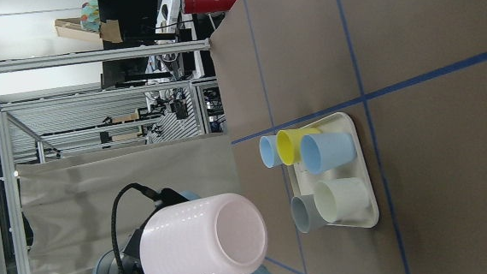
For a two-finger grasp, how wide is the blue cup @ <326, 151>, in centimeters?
6.8 centimeters

